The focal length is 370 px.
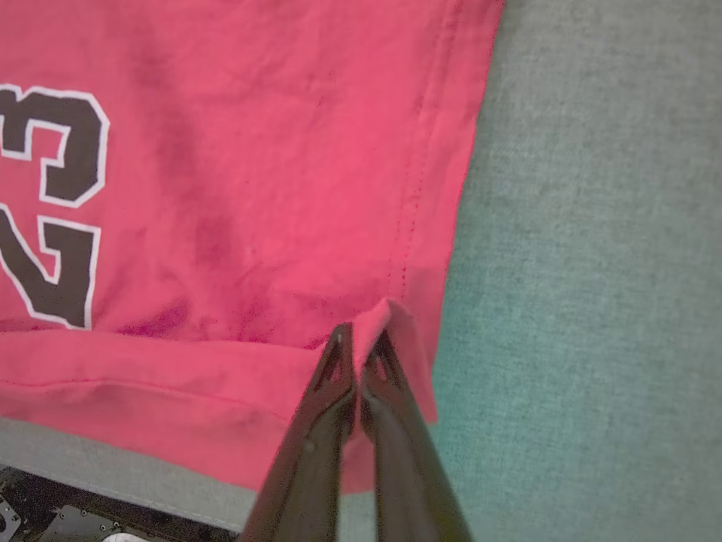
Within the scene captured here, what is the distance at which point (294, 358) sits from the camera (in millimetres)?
133

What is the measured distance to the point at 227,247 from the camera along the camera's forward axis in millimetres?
153

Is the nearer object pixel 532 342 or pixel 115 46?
pixel 532 342

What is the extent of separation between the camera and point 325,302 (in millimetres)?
142

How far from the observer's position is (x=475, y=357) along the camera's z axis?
133 millimetres

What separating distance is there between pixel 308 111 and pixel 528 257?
0.319ft

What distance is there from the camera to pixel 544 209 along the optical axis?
4.92 inches

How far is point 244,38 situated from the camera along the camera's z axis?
149mm

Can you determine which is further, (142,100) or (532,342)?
(142,100)

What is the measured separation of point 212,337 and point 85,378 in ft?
0.190

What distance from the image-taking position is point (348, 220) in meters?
0.141

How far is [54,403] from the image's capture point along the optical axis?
0.527 ft

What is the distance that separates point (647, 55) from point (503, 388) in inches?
4.50

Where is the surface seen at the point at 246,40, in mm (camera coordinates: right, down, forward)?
(-45, -90, 149)

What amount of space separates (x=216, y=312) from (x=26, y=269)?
105 mm

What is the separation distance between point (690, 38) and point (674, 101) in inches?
0.83

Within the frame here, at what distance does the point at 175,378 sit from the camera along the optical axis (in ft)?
0.462

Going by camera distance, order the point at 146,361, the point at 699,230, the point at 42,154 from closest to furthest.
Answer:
the point at 699,230 < the point at 146,361 < the point at 42,154

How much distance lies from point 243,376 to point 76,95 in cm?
14.7

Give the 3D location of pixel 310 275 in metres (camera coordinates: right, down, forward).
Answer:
(-0.020, 0.002, 0.144)

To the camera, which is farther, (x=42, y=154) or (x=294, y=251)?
(x=42, y=154)

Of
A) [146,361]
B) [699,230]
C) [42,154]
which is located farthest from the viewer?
[42,154]

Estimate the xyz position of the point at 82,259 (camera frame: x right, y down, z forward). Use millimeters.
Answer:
(-127, -5, 164)
